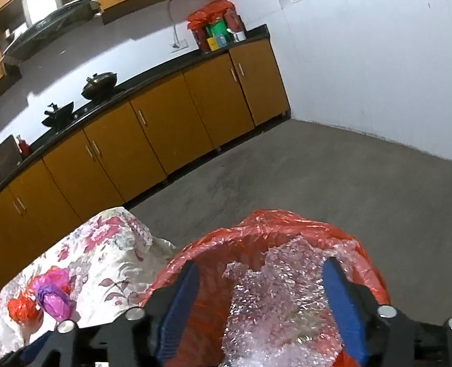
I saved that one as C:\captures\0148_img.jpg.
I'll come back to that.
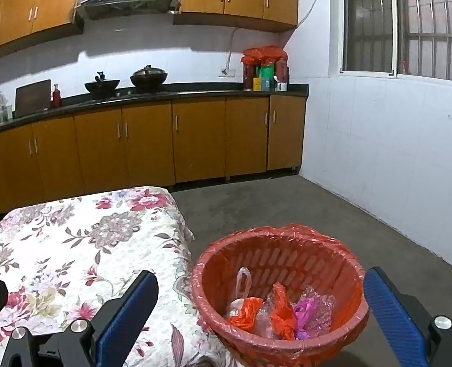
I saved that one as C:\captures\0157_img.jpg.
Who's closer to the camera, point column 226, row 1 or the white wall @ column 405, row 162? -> The white wall @ column 405, row 162, I think.
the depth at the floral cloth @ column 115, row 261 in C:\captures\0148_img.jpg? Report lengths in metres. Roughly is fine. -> I'd say 0.4 meters.
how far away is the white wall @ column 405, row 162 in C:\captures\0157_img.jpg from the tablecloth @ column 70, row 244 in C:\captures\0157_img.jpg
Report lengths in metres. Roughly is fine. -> Around 1.6 meters, point to point.
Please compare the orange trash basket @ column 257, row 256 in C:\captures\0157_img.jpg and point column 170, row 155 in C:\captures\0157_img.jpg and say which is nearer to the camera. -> The orange trash basket @ column 257, row 256 in C:\captures\0157_img.jpg is the nearer one.
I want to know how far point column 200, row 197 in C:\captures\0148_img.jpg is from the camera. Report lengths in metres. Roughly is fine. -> Close to 1.6 meters.
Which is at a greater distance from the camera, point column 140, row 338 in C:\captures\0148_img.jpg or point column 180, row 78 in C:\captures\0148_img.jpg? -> Farther: point column 180, row 78 in C:\captures\0148_img.jpg
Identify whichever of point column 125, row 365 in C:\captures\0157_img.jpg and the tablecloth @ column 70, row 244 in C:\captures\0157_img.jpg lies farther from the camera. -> Farther: the tablecloth @ column 70, row 244 in C:\captures\0157_img.jpg
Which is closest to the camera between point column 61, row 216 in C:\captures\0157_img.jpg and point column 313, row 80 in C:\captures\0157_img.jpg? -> Point column 61, row 216 in C:\captures\0157_img.jpg, I think.
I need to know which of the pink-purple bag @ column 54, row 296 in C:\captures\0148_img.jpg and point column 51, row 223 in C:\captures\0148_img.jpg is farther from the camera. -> point column 51, row 223 in C:\captures\0148_img.jpg
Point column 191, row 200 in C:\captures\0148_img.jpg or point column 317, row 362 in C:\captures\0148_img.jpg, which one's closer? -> Point column 317, row 362 in C:\captures\0148_img.jpg is closer to the camera.
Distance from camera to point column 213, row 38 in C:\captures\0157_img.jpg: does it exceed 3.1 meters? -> no
